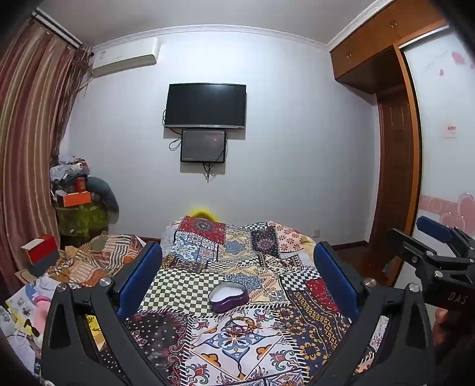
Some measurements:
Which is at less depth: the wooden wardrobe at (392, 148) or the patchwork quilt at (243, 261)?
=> patchwork quilt
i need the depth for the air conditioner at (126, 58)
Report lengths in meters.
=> 1.231
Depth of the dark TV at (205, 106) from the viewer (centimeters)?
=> 148.1
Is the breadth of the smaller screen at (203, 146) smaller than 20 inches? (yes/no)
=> yes
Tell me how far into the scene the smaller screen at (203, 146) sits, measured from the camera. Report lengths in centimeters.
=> 152.6
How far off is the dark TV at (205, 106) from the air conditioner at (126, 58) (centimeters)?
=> 108.6
